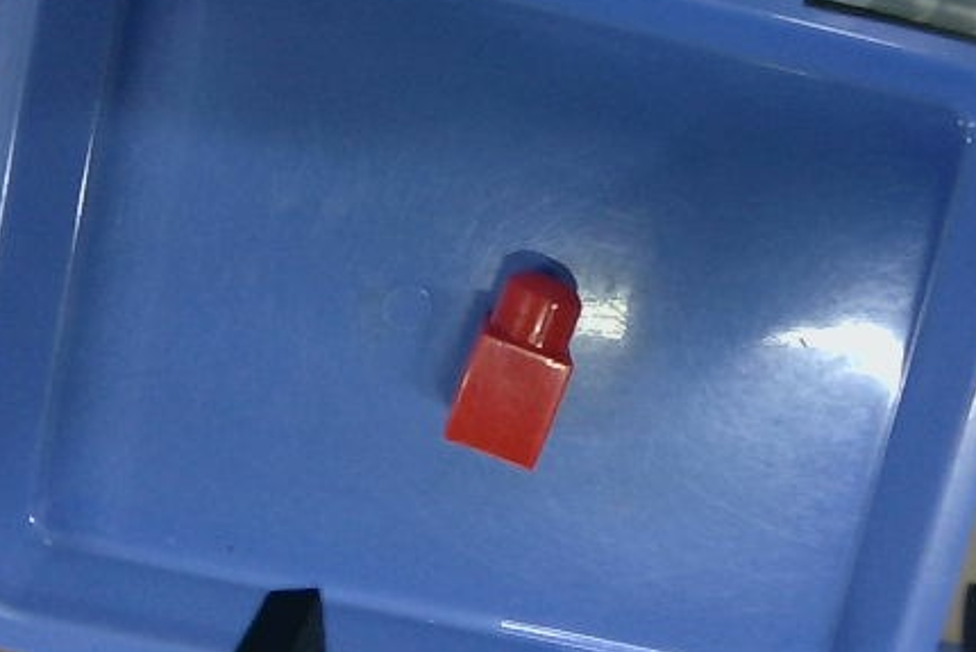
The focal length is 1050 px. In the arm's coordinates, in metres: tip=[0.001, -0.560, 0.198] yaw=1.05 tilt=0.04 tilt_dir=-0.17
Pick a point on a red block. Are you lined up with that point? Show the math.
Red block: at (518, 373)
Spot straight below the gripper: (594, 306)
Offset right in the picture ≈ -0.026 m
Offset up in the picture ≈ -0.016 m
Picture right, in the arm's axes = (cos(yaw), sin(yaw)) = (cos(1.05), sin(1.05)) = (0.498, 0.867)
Picture up, in the arm's axes = (-sin(yaw), cos(yaw)) = (-0.867, 0.498)
Move = offset right · picture right + offset up · picture up = -0.026 · (0.498, 0.867) + (-0.016) · (-0.867, 0.498) = (0.001, -0.031) m
Target = tip + move = (0.001, -0.560) + (0.001, -0.031) = (0.002, -0.591) m
Length of the move = √(0.001² + (-0.031)²) = 0.031 m
Lined up (within 0.02 m)? 0.031 ≥ 0.02, so no
